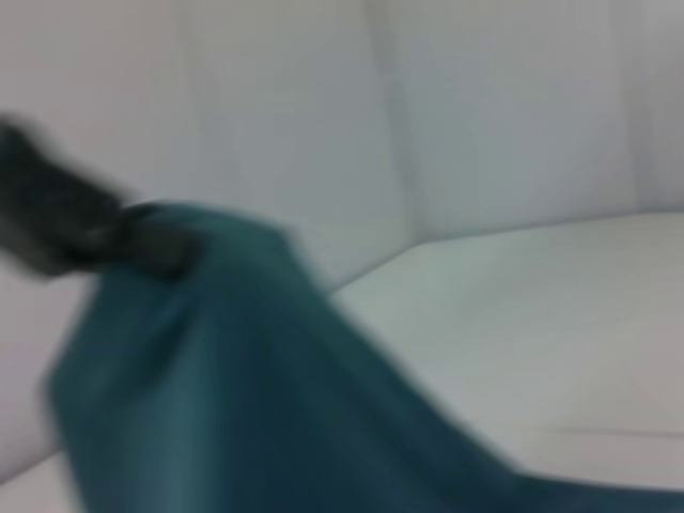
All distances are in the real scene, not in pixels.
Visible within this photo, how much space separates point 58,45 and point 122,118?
9.4 centimetres

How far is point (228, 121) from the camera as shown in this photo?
0.83m

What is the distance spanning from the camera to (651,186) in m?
0.92

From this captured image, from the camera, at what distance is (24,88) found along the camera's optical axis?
64.5 cm

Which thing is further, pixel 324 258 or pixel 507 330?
pixel 324 258

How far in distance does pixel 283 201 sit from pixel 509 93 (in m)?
0.40

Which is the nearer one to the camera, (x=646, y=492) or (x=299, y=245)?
(x=646, y=492)

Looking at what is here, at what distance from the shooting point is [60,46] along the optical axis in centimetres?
67.2

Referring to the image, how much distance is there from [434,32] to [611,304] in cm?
60.8

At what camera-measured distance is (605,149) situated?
941 mm

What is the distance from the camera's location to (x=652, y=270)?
0.69 m

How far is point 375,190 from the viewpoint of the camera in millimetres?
1037

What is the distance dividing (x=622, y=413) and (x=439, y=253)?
0.62 meters

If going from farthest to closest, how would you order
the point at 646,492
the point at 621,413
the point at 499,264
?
1. the point at 499,264
2. the point at 621,413
3. the point at 646,492

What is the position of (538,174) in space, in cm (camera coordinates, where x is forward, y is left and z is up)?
(101.8, -29.7, 13.2)

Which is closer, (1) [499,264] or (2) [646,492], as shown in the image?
(2) [646,492]

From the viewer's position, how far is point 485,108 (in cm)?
104.4

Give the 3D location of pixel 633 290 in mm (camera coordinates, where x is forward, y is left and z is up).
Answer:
(649, -283, -31)

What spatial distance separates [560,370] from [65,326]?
484 millimetres

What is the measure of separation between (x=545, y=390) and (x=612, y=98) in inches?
22.65

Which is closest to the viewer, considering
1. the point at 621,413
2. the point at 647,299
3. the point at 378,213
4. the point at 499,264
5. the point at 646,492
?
the point at 646,492

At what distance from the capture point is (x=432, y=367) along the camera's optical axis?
599mm

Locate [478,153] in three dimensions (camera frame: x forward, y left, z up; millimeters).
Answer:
(1074, -215, 175)
